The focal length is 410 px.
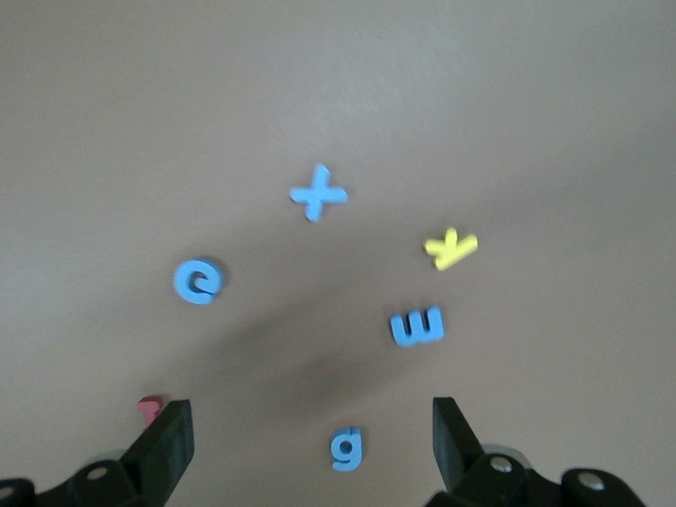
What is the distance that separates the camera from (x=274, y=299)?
0.30 m

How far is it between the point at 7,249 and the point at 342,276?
23.5 centimetres

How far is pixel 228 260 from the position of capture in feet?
0.95

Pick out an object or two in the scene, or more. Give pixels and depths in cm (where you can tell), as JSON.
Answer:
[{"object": "yellow letter", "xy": [451, 248], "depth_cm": 28.8}, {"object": "dark red letter", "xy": [151, 406]}]

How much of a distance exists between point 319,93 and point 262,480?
0.30 meters

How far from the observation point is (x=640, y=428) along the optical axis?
328mm

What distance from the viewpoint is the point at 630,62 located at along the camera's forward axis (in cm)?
27.1

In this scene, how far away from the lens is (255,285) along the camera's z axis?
11.53 inches

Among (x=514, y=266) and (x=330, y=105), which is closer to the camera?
(x=330, y=105)

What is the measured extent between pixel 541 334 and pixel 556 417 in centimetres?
7.4

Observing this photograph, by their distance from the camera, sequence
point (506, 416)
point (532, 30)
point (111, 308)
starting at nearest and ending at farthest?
point (532, 30), point (111, 308), point (506, 416)

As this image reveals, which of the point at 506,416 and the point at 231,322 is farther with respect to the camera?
the point at 506,416

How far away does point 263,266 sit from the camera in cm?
29.1

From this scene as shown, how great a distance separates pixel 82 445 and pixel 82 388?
49 mm

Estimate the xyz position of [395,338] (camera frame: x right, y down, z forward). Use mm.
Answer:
(40, 61, 299)

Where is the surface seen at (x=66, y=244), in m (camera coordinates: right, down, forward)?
(-0.191, -0.007, 0.283)

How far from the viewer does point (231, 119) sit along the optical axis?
0.887 feet

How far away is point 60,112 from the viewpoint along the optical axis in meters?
0.27
